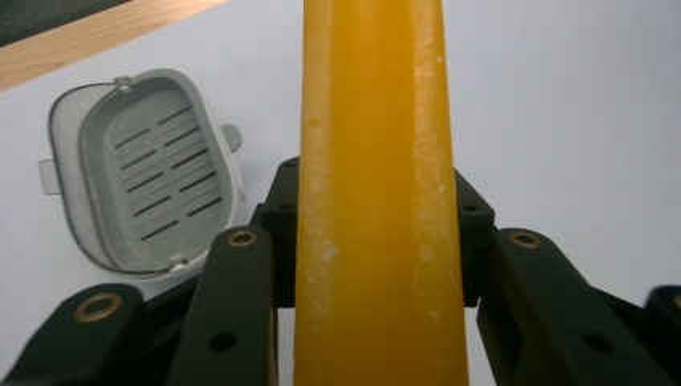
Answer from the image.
pixel (x=587, y=287) further from lens than pixel (x=646, y=105)
True or false?
=> false
Pixel (x=606, y=44) is how far from the camera? (in mm)
=> 319 mm
Please report the distance between the lens and pixel (x=326, y=42). (in mm)
=> 80 mm
distance camera pixel (x=326, y=150)
(in mm)
=> 76 mm
How far does pixel (x=333, y=277) lie from the point of view of this shot? (in mm)
=> 71 mm
